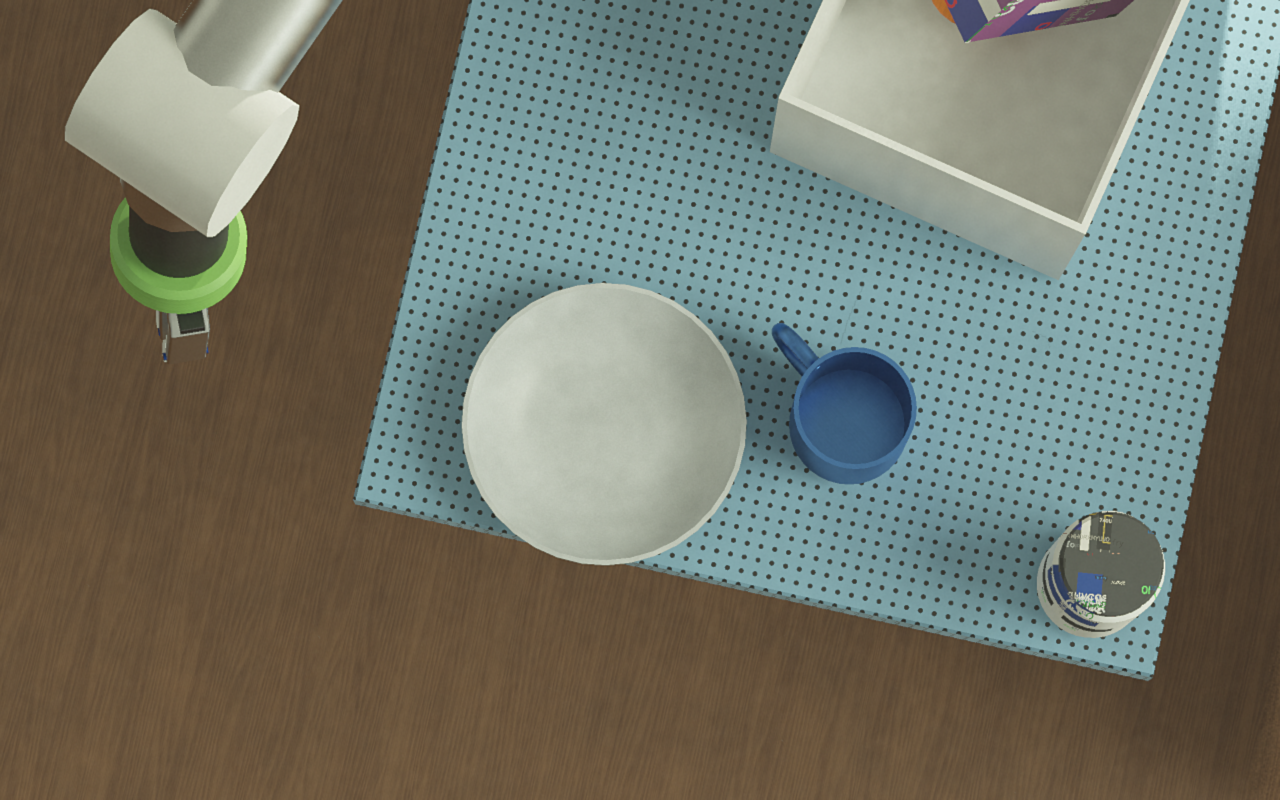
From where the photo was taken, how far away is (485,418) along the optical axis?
2.88 metres

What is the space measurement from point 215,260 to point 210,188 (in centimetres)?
16.9

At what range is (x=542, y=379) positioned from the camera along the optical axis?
289.5cm

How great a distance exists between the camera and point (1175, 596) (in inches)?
145.66

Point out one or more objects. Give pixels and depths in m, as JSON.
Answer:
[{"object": "jar", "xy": [1100, 574], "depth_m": 2.751}, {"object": "bowl", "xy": [604, 424], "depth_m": 2.892}]

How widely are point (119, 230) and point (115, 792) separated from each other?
128.1 centimetres

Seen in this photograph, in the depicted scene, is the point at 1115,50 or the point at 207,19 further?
the point at 1115,50

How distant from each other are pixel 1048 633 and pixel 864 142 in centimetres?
34.3

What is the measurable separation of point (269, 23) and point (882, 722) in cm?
150.4

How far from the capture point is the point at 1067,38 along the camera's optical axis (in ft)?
9.61

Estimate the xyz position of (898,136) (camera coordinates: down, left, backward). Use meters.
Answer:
(-0.167, -0.164, -2.919)

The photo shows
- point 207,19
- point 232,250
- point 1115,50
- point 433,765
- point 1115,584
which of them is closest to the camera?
point 207,19

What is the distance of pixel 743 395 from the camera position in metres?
2.90

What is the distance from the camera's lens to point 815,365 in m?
2.82

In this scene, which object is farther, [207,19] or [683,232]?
[683,232]

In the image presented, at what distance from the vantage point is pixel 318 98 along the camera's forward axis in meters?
3.75

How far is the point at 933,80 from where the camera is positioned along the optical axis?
2.92 m

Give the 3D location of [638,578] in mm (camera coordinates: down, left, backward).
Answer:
(143, 1, -3700)
